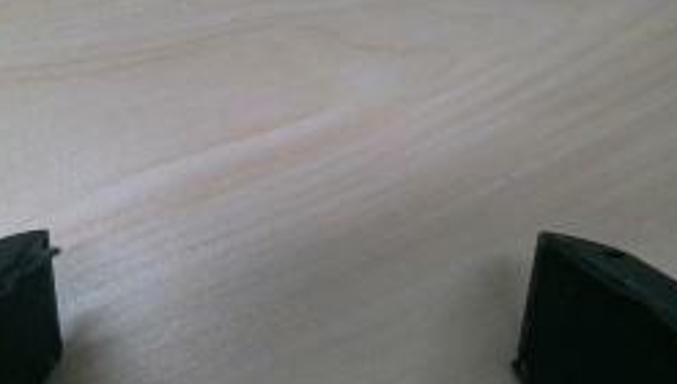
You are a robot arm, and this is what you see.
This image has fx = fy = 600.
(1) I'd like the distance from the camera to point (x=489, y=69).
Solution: about 14.3 cm
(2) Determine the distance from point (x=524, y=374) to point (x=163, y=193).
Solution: about 7.3 cm
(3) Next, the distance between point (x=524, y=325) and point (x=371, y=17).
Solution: about 8.1 cm
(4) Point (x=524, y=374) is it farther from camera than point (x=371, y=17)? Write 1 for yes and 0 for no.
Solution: 0
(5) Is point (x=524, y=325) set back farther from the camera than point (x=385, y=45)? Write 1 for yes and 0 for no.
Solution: 0
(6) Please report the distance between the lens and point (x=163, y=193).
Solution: about 11.4 cm
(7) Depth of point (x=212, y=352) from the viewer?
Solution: about 9.9 cm
